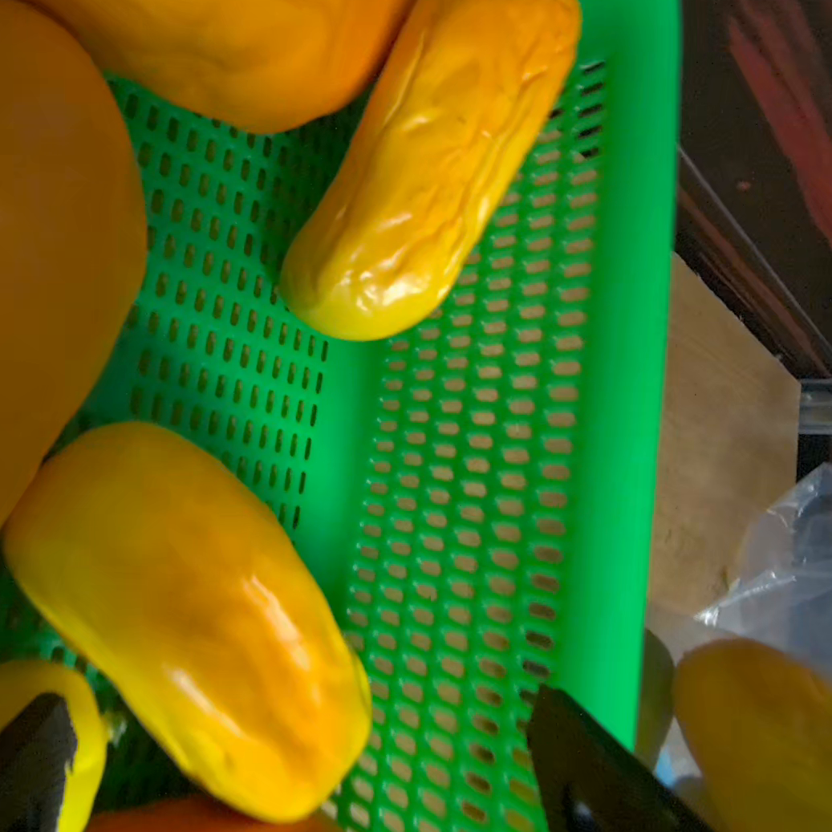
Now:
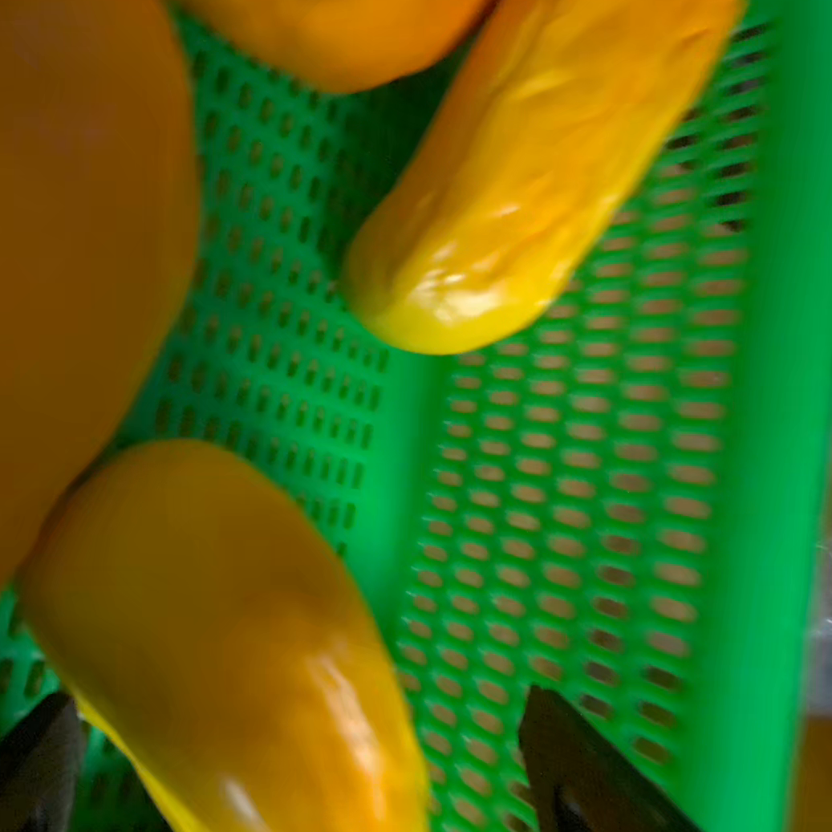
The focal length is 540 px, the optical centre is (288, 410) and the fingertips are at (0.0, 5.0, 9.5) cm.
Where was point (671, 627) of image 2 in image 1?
[548, 570]
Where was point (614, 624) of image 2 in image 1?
[509, 573]
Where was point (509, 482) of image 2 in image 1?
[430, 444]
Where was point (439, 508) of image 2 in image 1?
[378, 471]
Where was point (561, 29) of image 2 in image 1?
[429, 77]
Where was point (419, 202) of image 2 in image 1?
[335, 216]
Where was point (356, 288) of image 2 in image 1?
[292, 289]
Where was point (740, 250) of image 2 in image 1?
[596, 237]
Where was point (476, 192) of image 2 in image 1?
[377, 205]
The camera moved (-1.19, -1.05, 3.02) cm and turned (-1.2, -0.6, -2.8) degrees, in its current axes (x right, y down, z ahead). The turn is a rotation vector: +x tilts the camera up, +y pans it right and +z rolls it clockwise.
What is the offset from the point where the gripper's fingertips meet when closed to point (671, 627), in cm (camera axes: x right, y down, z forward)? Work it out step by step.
In image 1: (548, 570)
Lens distortion: small
Without the rotation = (548, 570) rotated by (1.2, 0.6, 2.8) degrees = (545, 571)
Disparity in x = 545 − 671 = -126 px
Pixels from centre = 545 − 288 = 257 px
Depth = (focal length × move right − pixels from centre × move ahead) / disparity = (540 × (-1.19) − 257 × 3.02) / (-126) = (-642.6 − 776.14) / (-126) = -1418.74 / (-126) = 11.3 cm
Right of the camera ≈ 8.0 cm
Down from the camera ≈ 4.2 cm
Offset = (right, down, depth) − fingertips = (8.0, 4.2, 11.3) − (0.0, 5.0, 9.5) = (8.0, -0.8, 1.8) cm
Between the fingers? no
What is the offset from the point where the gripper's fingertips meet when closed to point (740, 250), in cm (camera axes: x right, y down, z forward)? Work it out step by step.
In image 1: (596, 237)
Lens distortion: small
Without the rotation = (596, 237) rotated by (1.2, 0.6, 2.8) degrees = (614, 239)
Disparity in x = 614 − 740 = -126 px
Pixels from centre = 614 − 288 = 326 px
Depth = (focal length × move right − pixels from centre × move ahead) / disparity = (540 × (-1.19) − 326 × 3.02) / (-126) = (-642.6 − 984.52) / (-126) = -1627.12 / (-126) = 12.9 cm
Right of the camera ≈ 10.8 cm
Down from the camera ≈ -3.6 cm
Offset = (right, down, depth) − fingertips = (10.8, -3.6, 12.9) − (0.0, 5.0, 9.5) = (10.8, -8.6, 3.4) cm
Between the fingers? no
